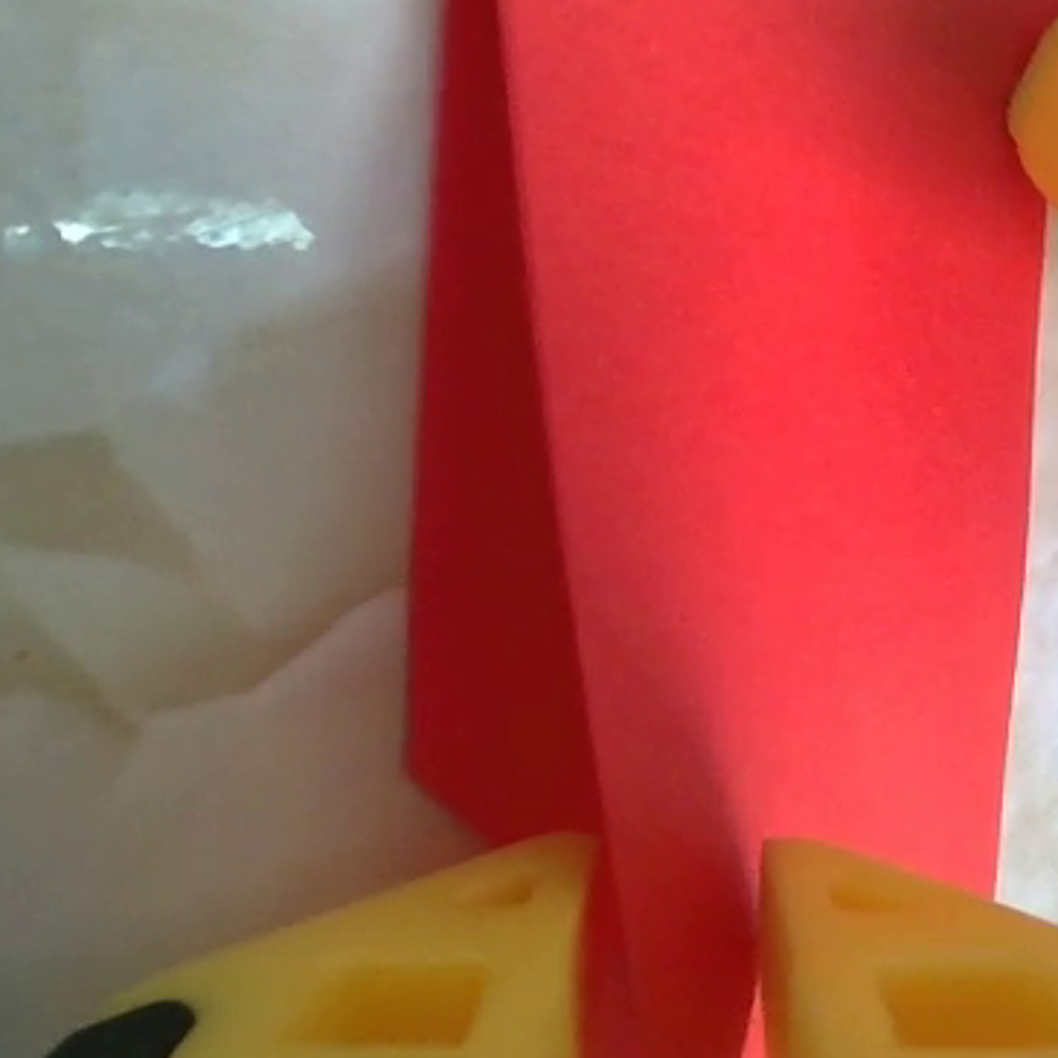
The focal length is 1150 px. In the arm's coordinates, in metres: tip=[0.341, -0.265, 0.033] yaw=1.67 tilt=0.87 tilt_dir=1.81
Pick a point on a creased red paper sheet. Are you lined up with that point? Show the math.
Creased red paper sheet: pixel (736, 251)
Where the gripper would land if it went straight down: (651, 869)
Gap right in the picture ≈ 0.025 m
Gap up in the picture ≈ 0.047 m
Picture right, in the arm's axes = (cos(yaw), sin(yaw)) = (cos(1.67), sin(1.67)) = (-0.099, 0.995)
Picture up, in the arm's axes = (-sin(yaw), cos(yaw)) = (-0.995, -0.099)
Move = gap right × picture right + gap up × picture up = 0.025 × (-0.099, 0.995) + 0.047 × (-0.995, -0.099) = (-0.049, 0.020) m
Goal = tip + move = (0.341, -0.265) + (-0.049, 0.020) = (0.292, -0.245) m
Distance to move = √((-0.049)² + 0.020²) = 0.053 m
Lined up (within 0.02 m)? 0.053 ≥ 0.02, so no
